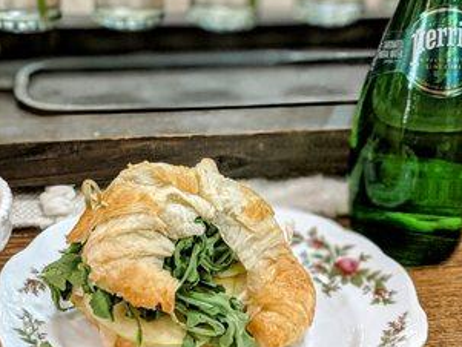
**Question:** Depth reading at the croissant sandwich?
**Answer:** 74 centimeters

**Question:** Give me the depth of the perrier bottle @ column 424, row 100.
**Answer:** 82 centimeters

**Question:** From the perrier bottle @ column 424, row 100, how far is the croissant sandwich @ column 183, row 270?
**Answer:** 17 centimeters

